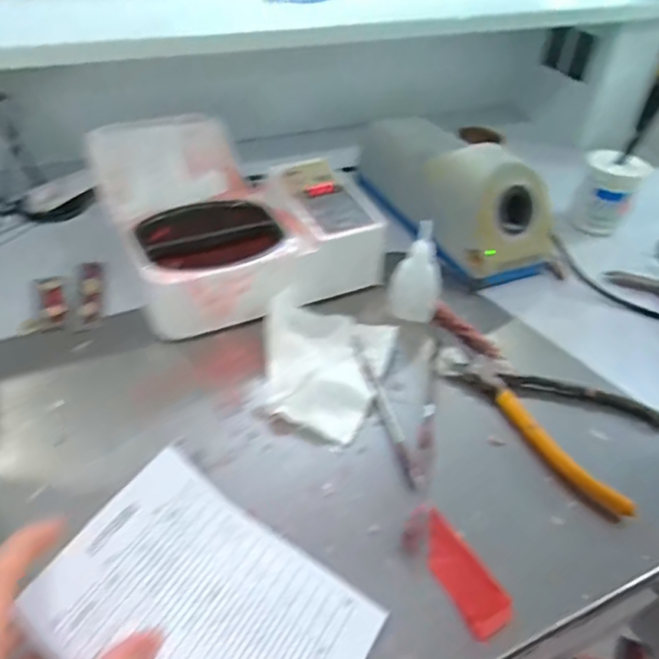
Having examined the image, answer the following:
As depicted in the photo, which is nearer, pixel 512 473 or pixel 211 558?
pixel 211 558

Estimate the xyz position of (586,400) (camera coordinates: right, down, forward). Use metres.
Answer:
(0.181, 0.050, 0.421)

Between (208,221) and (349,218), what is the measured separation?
0.379 ft

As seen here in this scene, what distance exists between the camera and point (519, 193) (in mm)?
499

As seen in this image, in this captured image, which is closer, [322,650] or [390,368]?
[322,650]

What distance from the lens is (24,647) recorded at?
241 millimetres

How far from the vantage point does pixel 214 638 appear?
0.918 ft

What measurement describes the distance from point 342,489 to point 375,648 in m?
0.090

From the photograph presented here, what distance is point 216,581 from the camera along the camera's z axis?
29.6 cm

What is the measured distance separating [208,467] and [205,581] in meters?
0.080

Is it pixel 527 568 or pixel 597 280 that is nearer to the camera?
pixel 527 568

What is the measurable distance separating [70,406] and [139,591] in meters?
0.155

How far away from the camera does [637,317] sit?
50.6 centimetres

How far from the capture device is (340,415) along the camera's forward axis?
39.4 centimetres

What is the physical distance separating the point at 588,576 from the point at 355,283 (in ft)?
0.889

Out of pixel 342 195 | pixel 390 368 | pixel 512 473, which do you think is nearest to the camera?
pixel 512 473

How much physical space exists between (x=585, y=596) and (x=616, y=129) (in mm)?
626

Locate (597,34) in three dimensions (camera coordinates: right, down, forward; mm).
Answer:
(340, -376, 762)

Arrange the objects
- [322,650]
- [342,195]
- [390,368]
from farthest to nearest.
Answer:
[342,195] → [390,368] → [322,650]

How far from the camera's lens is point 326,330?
0.458 meters

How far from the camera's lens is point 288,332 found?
442mm

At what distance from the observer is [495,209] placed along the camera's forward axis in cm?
50.0

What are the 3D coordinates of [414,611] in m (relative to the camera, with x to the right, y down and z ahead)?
(0.043, 0.142, 0.303)
